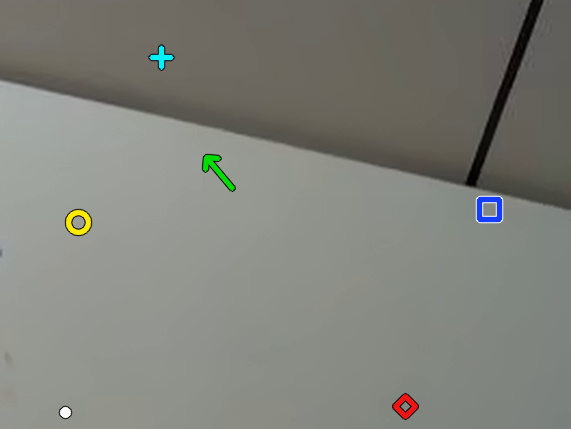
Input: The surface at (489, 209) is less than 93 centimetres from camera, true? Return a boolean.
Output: true
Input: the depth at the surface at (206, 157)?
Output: 39.2 centimetres
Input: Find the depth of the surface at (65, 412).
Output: 26.5 centimetres
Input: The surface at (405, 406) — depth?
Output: 29.5 centimetres
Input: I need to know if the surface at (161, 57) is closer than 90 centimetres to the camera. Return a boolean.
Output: true
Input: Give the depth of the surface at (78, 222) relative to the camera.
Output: 34.2 centimetres
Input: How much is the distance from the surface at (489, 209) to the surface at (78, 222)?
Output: 18.1 centimetres
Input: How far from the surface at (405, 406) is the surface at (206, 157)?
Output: 15.4 centimetres
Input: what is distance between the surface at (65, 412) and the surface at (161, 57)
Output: 20.2 centimetres
